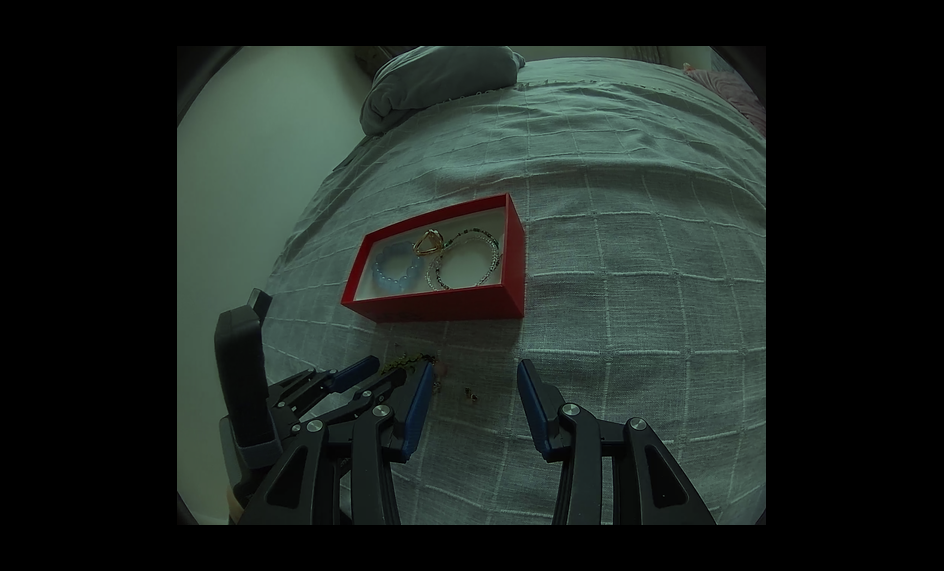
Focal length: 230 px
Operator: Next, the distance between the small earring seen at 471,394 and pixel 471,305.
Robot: 74 mm.
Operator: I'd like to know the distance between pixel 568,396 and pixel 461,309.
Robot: 109 mm.
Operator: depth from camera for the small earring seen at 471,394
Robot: 178 mm.
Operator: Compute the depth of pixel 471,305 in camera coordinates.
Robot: 180 mm.
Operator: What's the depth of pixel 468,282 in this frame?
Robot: 186 mm.
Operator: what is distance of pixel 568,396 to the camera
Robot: 148 mm.
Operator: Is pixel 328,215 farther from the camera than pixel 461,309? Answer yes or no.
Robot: Yes.
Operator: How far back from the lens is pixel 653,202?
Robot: 185 mm.
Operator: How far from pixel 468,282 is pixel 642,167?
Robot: 247 mm.
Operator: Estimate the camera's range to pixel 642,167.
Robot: 195 mm.
